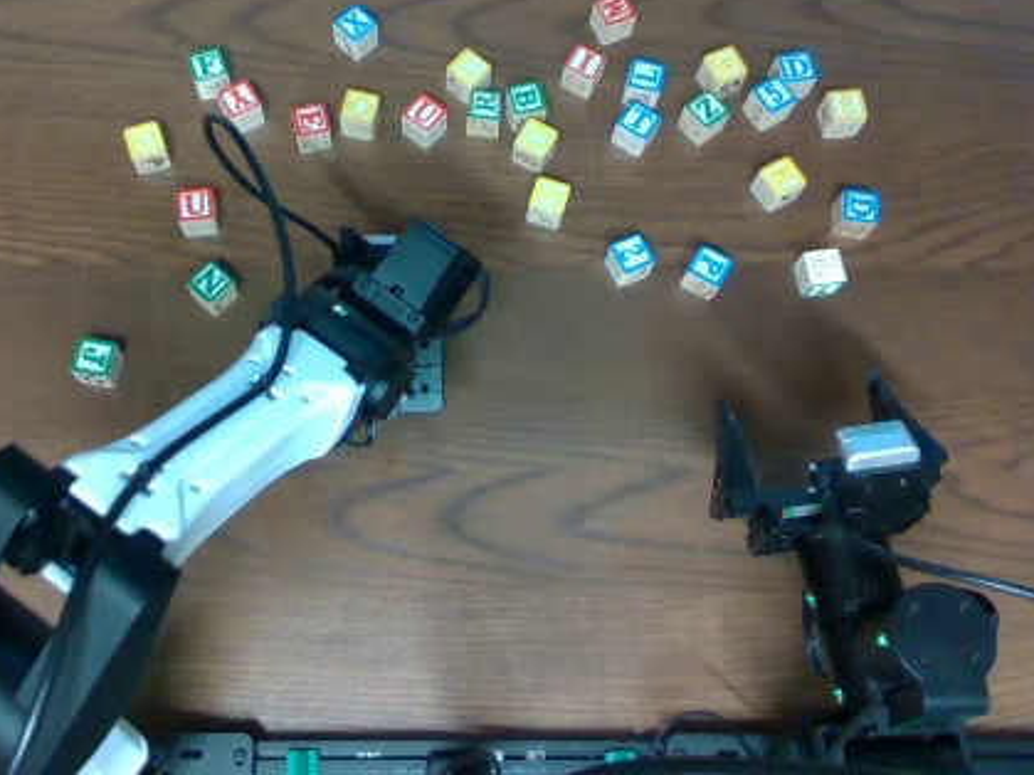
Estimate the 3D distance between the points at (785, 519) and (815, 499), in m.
0.022
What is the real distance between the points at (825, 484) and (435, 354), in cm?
27.0
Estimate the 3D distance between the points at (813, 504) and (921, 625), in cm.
11.2
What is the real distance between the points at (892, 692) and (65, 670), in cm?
44.7
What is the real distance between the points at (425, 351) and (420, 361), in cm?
0.8
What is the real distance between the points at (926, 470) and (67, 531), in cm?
53.2
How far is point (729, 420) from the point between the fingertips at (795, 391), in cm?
5.7
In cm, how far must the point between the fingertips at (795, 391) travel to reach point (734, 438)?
6.5
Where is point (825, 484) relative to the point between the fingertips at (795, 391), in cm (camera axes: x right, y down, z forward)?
-0.3, 5.5, -6.3
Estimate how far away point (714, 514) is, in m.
0.746
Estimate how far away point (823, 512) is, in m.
0.697
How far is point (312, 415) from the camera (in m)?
0.563
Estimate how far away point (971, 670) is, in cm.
58.5
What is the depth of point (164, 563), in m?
0.442
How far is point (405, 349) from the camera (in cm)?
62.7
